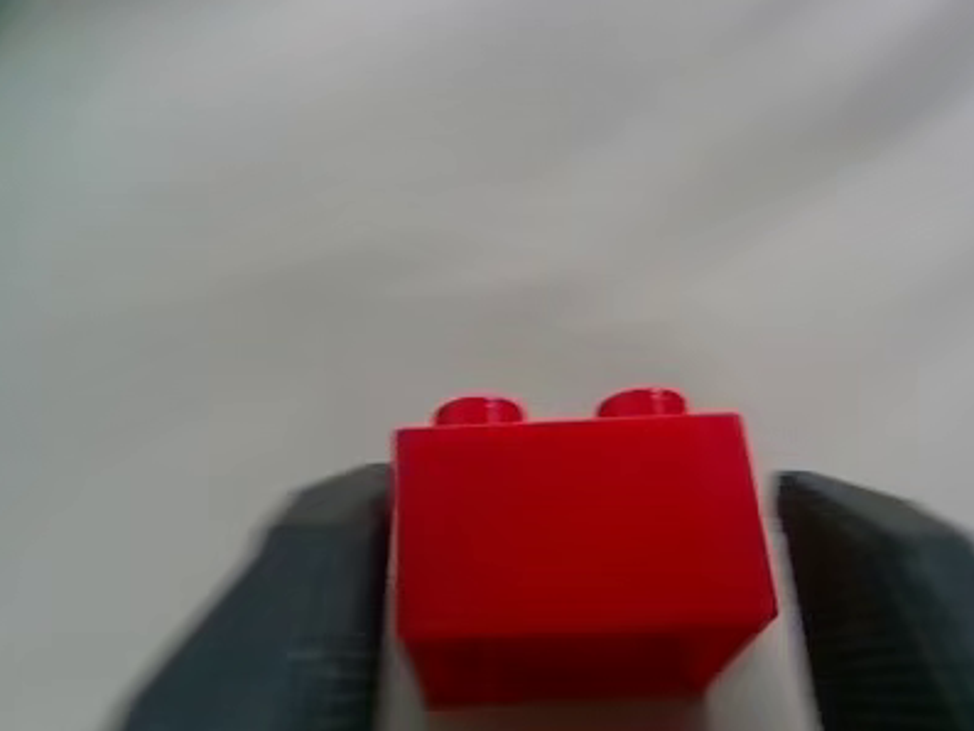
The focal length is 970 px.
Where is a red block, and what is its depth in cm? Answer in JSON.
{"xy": [575, 558], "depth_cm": 8.9}
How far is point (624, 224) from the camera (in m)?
0.13
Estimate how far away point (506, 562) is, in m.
0.09
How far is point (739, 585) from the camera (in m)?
0.09
